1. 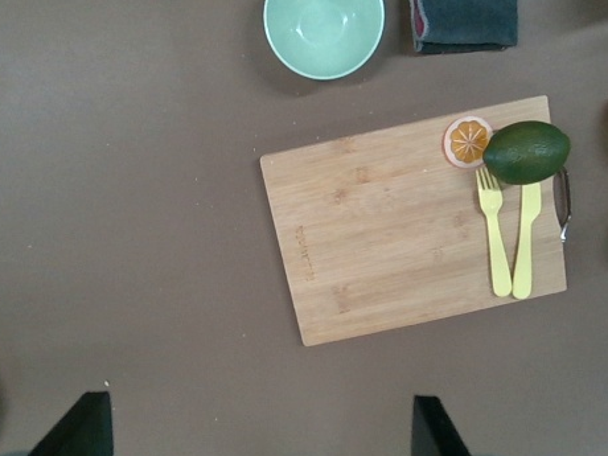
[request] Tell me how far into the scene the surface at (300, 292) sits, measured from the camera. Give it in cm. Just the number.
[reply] 61.7
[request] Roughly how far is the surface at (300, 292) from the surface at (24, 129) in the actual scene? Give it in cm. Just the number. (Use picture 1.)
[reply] 37.1
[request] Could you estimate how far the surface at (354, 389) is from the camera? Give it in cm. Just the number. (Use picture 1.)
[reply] 66.0
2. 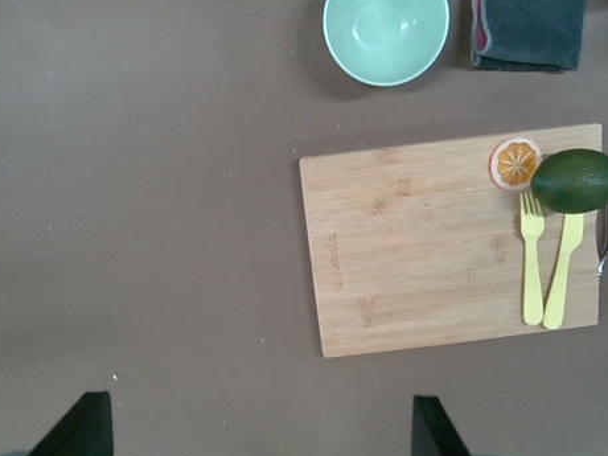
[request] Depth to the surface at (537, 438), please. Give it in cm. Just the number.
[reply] 65.7
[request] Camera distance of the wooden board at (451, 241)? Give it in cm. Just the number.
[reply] 58.0
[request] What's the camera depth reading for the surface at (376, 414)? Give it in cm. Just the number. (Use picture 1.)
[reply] 66.9
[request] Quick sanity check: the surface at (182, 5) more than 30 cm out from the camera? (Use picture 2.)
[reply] yes
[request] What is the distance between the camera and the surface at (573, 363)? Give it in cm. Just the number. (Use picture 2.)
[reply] 63.2
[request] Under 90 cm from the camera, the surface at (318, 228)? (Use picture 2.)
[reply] yes
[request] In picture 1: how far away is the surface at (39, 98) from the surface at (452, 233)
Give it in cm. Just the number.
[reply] 49.9
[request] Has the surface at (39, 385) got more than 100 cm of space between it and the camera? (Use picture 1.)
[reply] no
